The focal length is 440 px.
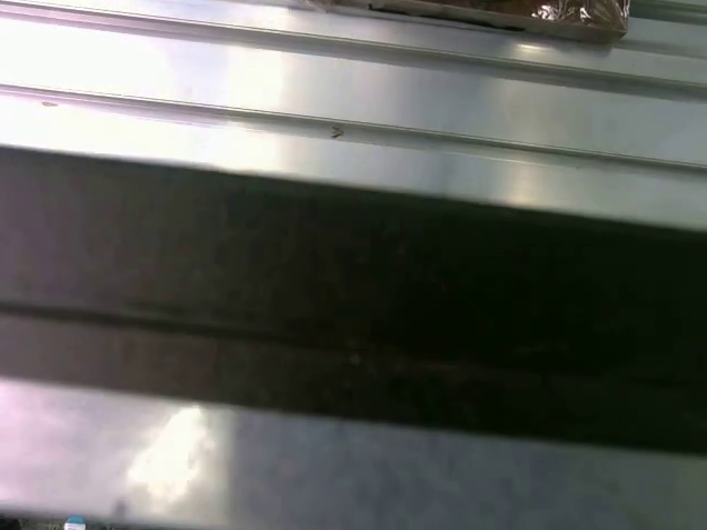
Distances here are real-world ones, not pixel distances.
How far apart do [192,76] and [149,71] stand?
0.020 meters

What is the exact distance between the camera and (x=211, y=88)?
0.203m

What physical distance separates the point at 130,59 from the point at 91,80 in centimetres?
2.0

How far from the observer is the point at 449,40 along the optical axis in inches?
8.20

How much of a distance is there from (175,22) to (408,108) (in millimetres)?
116

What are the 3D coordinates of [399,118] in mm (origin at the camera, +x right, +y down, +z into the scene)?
(21, -68, 205)

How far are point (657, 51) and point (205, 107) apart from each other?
0.216 metres

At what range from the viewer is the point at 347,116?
0.672 feet

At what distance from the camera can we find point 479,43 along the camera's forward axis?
8.21 inches

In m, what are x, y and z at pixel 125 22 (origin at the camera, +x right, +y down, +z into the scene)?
(-0.107, -0.113, 0.204)

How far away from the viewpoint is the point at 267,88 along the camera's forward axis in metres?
0.204

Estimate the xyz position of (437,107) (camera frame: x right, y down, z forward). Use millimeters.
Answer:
(39, -74, 206)

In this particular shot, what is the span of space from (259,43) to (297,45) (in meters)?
0.018

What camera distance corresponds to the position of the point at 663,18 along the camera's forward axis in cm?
21.2

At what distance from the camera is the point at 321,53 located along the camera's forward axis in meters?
0.207

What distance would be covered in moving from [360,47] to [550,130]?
0.097 meters

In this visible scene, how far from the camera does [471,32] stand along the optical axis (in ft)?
0.685

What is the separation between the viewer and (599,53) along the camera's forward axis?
0.687 ft
